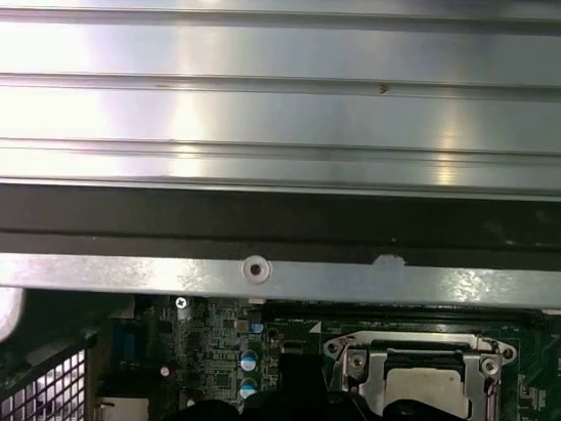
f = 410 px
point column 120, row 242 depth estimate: 7.0 centimeters.
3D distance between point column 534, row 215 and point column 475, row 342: 17.4 centimeters.
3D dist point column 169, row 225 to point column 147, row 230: 0.4 centimeters.
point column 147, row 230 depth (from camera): 6.9 centimeters.
